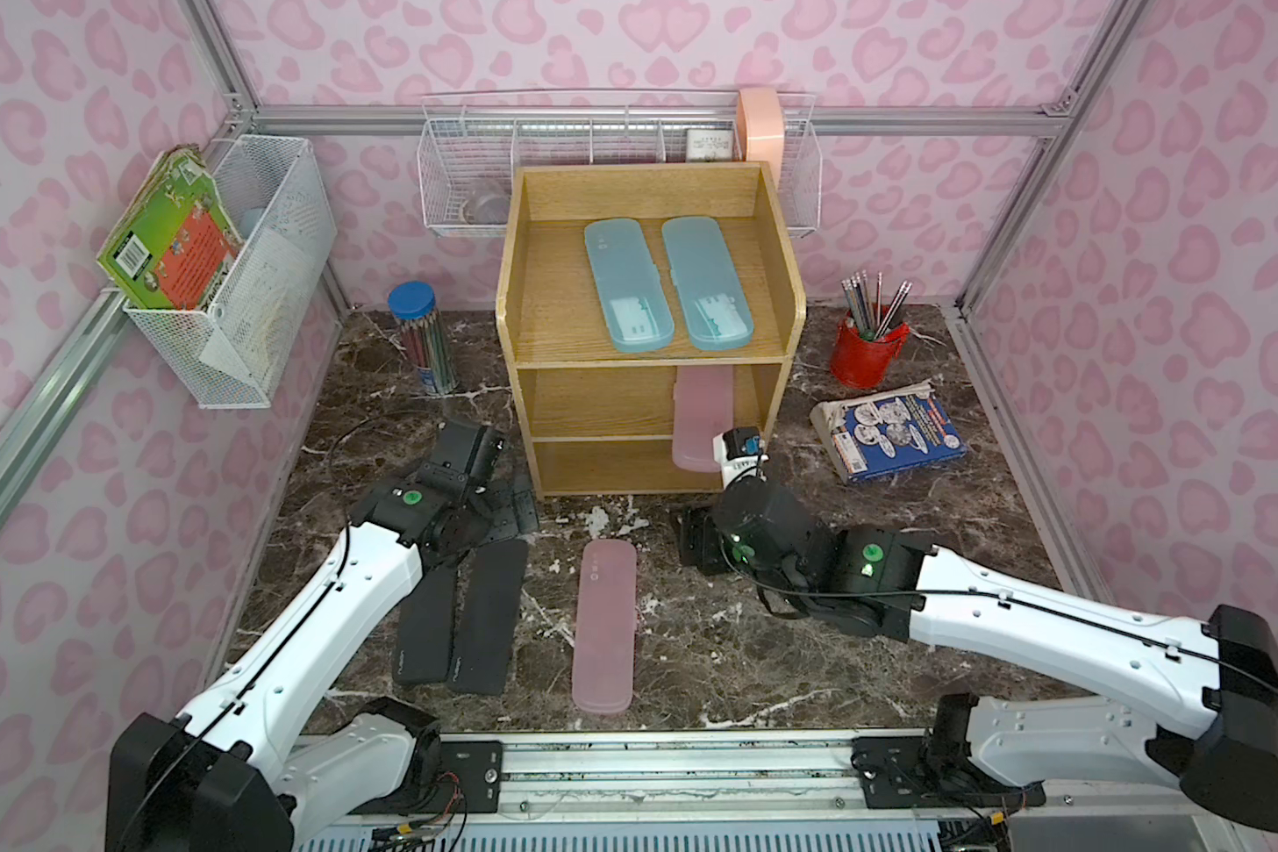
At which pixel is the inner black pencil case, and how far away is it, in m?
(489, 606), 0.868 m
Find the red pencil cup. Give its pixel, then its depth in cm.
(864, 345), 105.2 cm
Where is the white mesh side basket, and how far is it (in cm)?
(236, 351), 74.0 cm
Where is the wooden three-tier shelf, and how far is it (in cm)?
(612, 282), 79.9 cm
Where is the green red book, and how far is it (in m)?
(173, 245), 0.730 m
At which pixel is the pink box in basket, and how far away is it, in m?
(762, 107), 0.847 m
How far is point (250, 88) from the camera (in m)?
0.934
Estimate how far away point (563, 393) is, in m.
0.893
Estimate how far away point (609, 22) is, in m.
0.893
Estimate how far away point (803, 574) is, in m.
0.544
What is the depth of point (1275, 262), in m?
0.702
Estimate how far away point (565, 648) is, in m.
0.843
